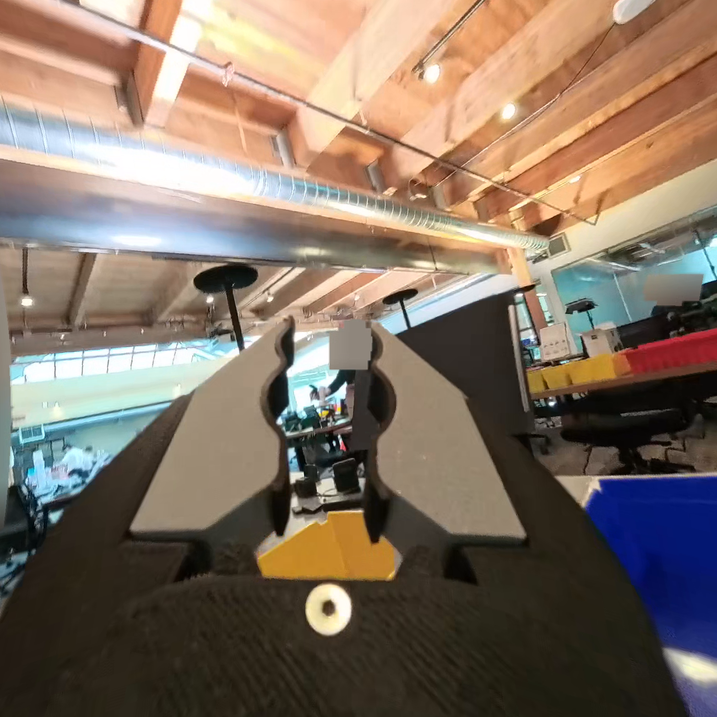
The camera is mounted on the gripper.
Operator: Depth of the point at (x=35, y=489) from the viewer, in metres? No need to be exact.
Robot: It's about 4.52 metres away.
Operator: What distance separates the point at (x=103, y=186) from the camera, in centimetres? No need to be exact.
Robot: Roughly 247 centimetres from the viewpoint.
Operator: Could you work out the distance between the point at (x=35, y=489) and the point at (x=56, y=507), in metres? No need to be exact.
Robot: My estimate is 1.67 metres.
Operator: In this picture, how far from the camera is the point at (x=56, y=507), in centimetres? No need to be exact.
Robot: That's 344 centimetres.
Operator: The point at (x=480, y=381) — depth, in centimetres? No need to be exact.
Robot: 75 centimetres from the camera.
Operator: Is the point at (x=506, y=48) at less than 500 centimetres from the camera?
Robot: Yes.
